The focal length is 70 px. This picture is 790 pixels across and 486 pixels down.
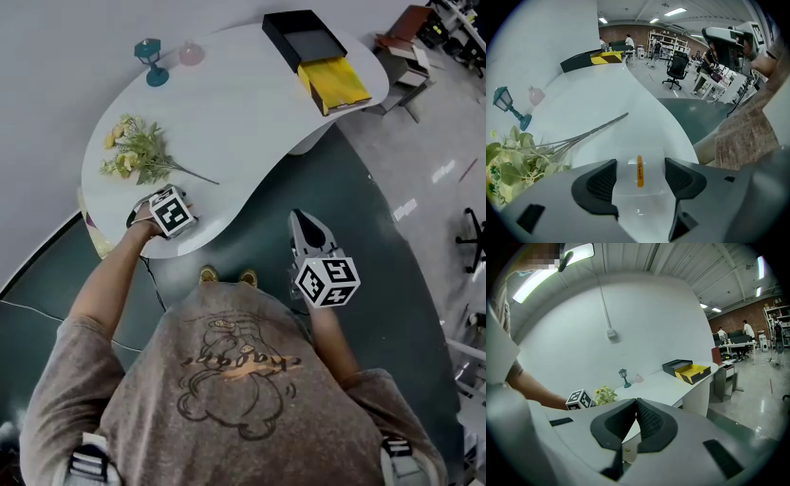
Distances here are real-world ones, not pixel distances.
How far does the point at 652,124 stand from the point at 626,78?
0.675 ft

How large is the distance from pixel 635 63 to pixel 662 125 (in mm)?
4655

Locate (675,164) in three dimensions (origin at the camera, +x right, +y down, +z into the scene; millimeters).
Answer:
(39, 45, 67)

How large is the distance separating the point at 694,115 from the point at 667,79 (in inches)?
66.41

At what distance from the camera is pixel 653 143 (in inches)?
4.89

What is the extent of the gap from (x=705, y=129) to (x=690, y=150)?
5.302 ft

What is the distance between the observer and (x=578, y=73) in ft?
0.997

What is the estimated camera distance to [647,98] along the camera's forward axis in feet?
0.621

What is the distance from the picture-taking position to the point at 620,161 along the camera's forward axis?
10.1cm

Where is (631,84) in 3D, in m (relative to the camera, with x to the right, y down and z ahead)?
(-0.021, -0.120, 0.226)

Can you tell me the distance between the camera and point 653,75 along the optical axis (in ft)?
8.582

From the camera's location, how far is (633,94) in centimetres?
19.8

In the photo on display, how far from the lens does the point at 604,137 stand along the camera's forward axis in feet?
0.414

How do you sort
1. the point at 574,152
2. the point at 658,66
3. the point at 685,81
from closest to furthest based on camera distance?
the point at 574,152 < the point at 685,81 < the point at 658,66

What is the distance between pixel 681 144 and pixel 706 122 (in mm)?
1800

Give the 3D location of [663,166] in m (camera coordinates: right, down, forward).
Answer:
(0.035, 0.061, 0.088)

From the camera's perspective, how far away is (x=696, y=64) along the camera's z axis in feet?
10.579

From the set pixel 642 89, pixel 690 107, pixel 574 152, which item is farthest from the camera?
pixel 690 107

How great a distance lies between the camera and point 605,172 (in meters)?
0.062

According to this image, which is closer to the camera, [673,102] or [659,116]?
[659,116]

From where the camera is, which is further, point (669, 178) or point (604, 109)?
point (604, 109)

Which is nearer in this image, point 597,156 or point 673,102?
point 597,156

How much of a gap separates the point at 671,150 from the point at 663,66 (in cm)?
494.1
